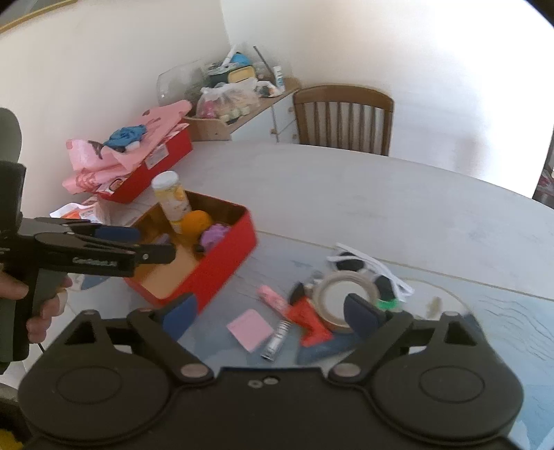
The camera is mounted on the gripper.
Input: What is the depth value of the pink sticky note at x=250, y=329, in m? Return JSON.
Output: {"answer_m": 0.292}
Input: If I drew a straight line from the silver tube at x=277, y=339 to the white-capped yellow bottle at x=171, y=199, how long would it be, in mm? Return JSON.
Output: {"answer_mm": 264}
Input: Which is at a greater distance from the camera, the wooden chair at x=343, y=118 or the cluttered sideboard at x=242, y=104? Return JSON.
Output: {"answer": "wooden chair"}
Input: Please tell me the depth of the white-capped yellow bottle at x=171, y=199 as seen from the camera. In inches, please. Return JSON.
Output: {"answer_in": 15.2}
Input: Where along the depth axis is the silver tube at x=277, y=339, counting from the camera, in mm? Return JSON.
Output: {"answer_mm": 276}
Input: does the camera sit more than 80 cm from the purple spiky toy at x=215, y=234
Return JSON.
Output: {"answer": false}
